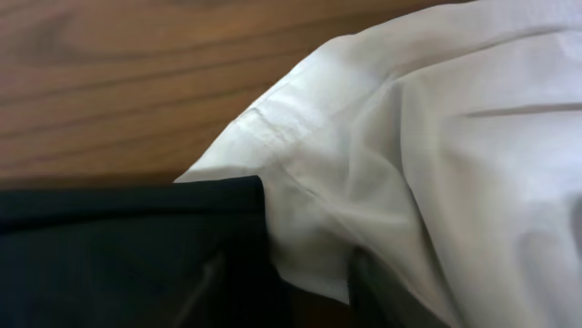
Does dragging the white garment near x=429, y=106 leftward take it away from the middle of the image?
No

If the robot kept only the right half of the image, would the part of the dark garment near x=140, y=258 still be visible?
No

